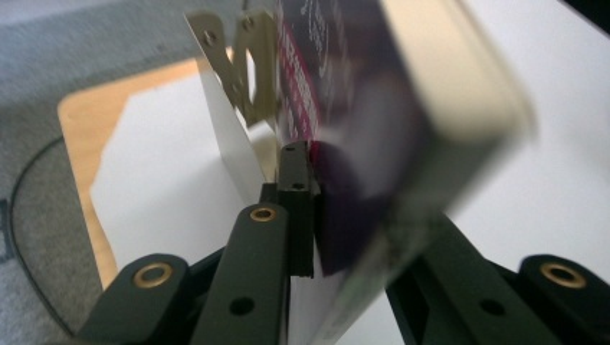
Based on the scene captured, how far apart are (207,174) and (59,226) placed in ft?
2.845

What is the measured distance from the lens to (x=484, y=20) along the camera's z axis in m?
0.492

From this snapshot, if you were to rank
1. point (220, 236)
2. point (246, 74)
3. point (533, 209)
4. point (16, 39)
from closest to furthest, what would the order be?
1. point (246, 74)
2. point (220, 236)
3. point (533, 209)
4. point (16, 39)

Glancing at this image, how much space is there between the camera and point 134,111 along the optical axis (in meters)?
0.356

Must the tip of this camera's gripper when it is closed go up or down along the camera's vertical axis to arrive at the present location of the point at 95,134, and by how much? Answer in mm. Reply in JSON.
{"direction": "up", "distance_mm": 50}

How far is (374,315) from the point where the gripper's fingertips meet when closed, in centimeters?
21.4

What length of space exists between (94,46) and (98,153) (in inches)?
45.71

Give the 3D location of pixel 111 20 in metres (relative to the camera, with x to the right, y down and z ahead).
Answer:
(-0.802, -0.632, 1.290)

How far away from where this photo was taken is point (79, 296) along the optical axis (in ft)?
2.734

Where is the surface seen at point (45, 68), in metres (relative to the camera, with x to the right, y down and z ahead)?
(-0.964, -0.387, 1.153)

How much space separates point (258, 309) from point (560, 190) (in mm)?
436

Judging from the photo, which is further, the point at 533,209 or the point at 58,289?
the point at 58,289

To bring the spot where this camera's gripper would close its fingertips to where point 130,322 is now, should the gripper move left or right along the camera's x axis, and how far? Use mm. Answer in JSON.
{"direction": "left", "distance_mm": 38}

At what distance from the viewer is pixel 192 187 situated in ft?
1.051

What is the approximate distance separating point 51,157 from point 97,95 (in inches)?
33.38

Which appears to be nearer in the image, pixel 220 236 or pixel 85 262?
pixel 220 236

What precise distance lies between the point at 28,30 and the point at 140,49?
1.443 feet

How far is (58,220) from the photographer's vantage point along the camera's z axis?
921mm

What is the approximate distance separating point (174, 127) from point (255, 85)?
0.407 feet

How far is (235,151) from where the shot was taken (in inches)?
9.25

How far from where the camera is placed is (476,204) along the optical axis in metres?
0.340

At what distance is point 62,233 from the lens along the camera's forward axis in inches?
35.65

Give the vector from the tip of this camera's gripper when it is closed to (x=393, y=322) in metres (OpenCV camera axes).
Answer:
(0.070, 0.129, 0.165)

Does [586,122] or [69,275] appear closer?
[586,122]

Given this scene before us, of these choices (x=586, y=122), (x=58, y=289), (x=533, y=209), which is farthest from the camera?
(x=58, y=289)

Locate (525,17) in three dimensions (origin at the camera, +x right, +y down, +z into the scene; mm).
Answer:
(365, -253, 506)

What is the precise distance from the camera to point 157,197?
1.025 ft
